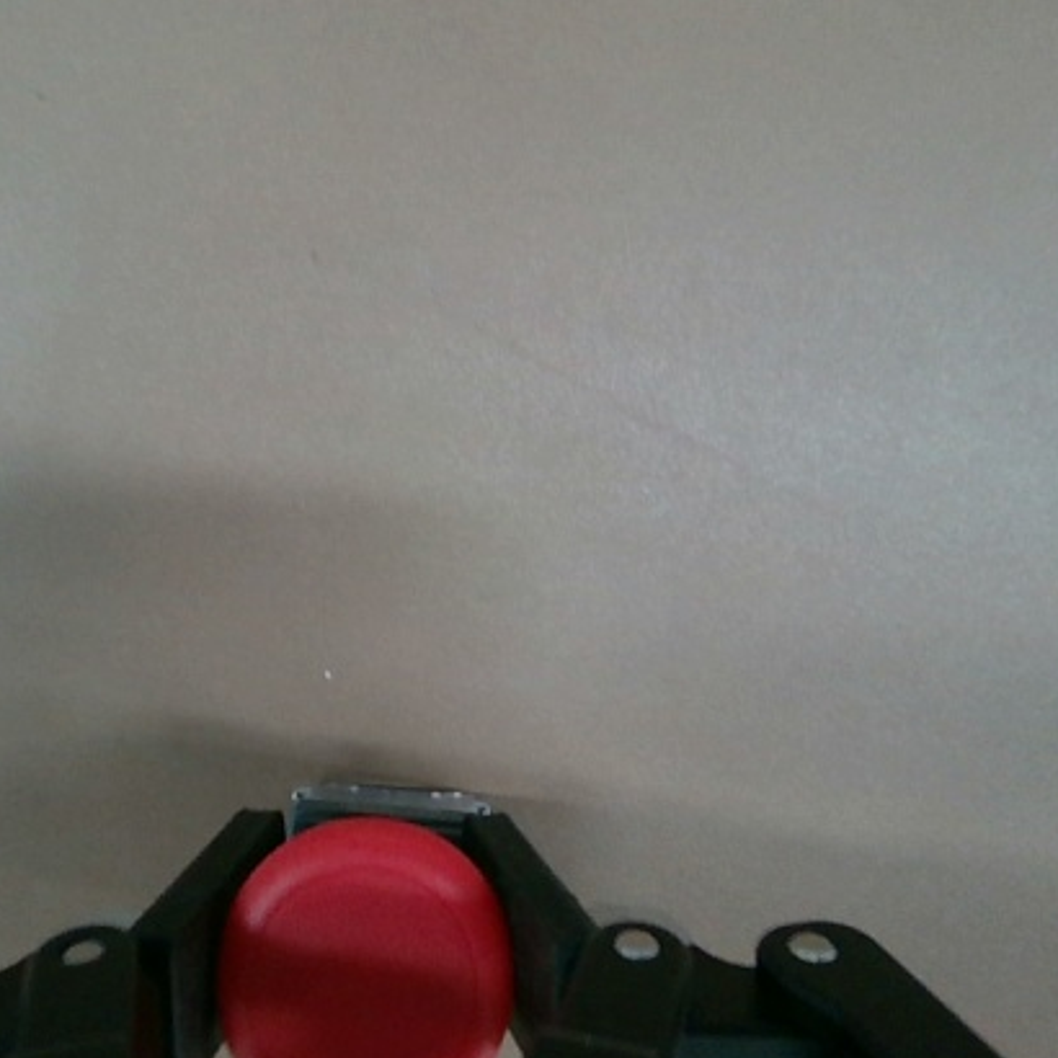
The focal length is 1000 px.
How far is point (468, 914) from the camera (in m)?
0.129
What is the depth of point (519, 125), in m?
0.199
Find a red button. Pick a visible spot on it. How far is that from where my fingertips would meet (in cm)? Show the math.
Where the fingertips would meet: pixel (376, 861), depth: about 16.4 cm
Red button: pixel (365, 963), depth: about 12.7 cm
Forward = object depth - fingertip depth = 12.7 - 16.4 = -3.7 cm
Right of the fingertips: about 0.1 cm
Down from the fingertips: about -0.1 cm
Distance = sqrt(forward^2 + right^2 + down^2) = sqrt((-3.7)^2 + 0.1^2 + (-0.1)^2) = 3.7 cm
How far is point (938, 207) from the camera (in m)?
0.202
